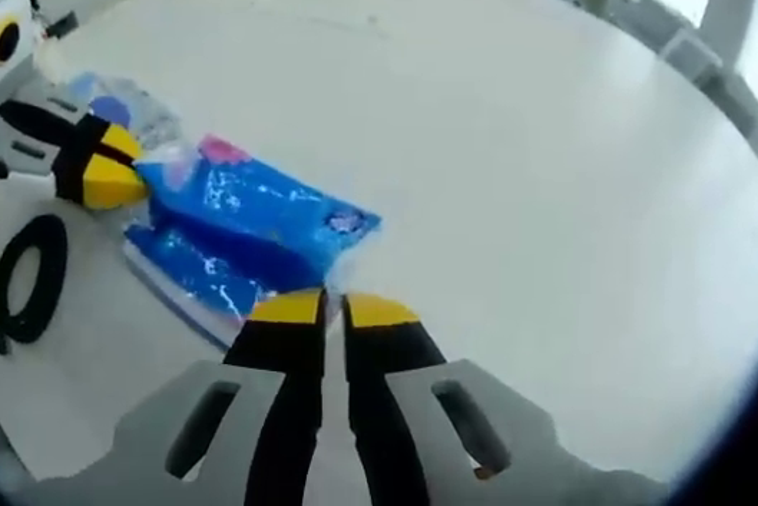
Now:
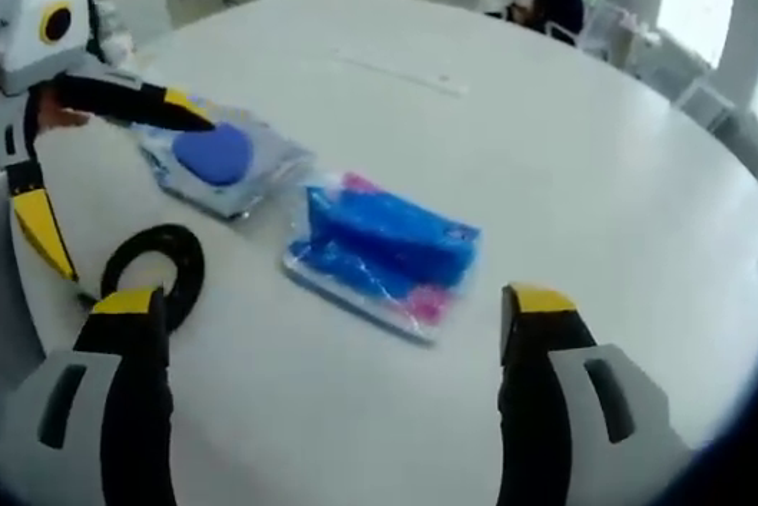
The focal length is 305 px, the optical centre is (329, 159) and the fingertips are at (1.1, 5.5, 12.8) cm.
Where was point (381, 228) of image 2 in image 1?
[229, 217]
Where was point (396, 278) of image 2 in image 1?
[245, 283]
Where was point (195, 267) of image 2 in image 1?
[54, 261]
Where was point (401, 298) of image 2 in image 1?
[246, 311]
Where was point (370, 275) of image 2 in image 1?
[211, 278]
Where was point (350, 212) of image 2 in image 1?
[196, 193]
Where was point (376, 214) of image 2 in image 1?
[228, 196]
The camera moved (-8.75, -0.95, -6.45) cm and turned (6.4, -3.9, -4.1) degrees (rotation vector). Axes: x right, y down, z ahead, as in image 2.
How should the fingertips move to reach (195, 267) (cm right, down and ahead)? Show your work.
Match in image 1: (54, 261)
Lens distortion: too large to triangulate
Depth ≈ 21.4 cm
Right of the camera ≈ -10.6 cm
Down from the camera ≈ 8.5 cm
Offset = (right, down, depth) − fingertips = (-10.6, 8.5, 21.4) − (1.1, 5.5, 12.8) = (-11.7, 3.0, 8.6) cm
Between the fingers? no
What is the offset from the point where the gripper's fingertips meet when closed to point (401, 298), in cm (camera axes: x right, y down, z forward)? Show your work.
Match in image 1: (246, 311)
Lens distortion: too large to triangulate
Depth ≈ 19.3 cm
Right of the camera ≈ 5.0 cm
Down from the camera ≈ 9.7 cm
Offset = (right, down, depth) − fingertips = (5.0, 9.7, 19.3) − (1.1, 5.5, 12.8) = (3.9, 4.2, 6.5) cm
Between the fingers? no
